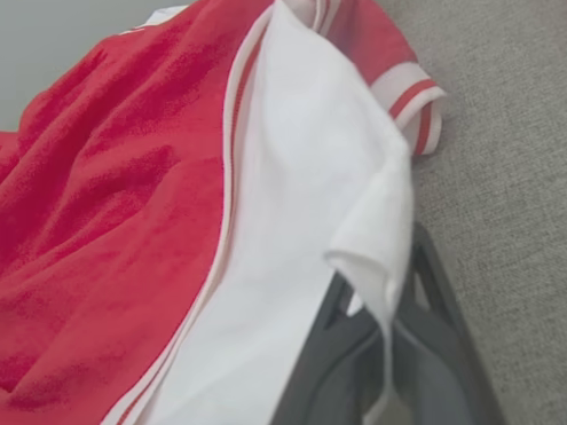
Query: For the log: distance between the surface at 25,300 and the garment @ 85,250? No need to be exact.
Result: roughly 3 centimeters
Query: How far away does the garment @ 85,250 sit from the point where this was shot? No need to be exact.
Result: roughly 24 centimeters
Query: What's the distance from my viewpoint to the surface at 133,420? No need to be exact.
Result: roughly 16 centimeters
